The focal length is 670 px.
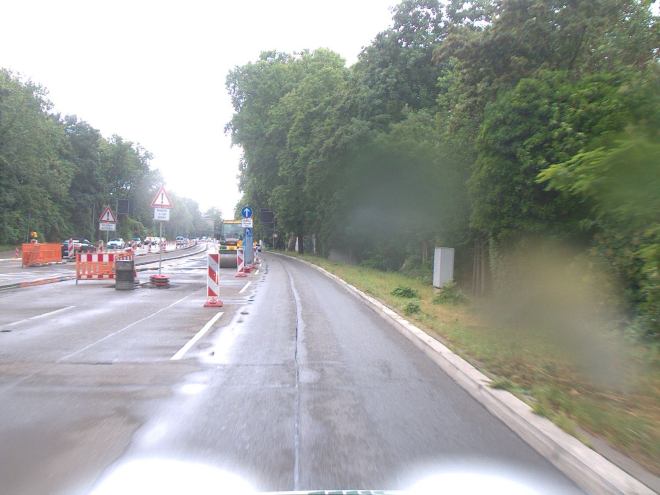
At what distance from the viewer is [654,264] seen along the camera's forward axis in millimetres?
8524

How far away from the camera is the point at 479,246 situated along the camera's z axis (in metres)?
19.7

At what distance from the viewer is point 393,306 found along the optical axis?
14.9m

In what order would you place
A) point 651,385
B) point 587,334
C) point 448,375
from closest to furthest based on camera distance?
point 651,385, point 448,375, point 587,334

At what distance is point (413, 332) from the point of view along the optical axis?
1115cm

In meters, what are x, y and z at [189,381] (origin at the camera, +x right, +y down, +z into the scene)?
(-1.56, 1.42, 7.42)

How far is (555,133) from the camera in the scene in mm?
14032

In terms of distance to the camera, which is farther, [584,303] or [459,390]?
[584,303]

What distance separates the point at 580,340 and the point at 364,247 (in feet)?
143

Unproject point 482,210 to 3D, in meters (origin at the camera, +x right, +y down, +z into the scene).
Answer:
(3.66, -0.83, 16.06)

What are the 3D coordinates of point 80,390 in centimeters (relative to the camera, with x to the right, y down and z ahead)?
(-259, 142, 691)

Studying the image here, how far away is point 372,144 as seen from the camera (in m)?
43.6

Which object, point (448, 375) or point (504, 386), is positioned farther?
point (448, 375)

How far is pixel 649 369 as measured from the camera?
24.7 ft

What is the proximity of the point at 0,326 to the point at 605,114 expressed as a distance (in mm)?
12233

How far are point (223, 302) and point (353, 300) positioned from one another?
395 centimetres

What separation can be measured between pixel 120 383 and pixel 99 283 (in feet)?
56.7

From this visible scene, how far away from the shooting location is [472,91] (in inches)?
730

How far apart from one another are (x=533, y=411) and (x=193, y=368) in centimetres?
424

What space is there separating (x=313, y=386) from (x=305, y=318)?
6.49 meters

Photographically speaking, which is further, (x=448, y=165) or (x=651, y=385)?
(x=448, y=165)

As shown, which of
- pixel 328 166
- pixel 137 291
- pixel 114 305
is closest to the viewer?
pixel 114 305

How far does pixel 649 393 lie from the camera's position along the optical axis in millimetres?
6525
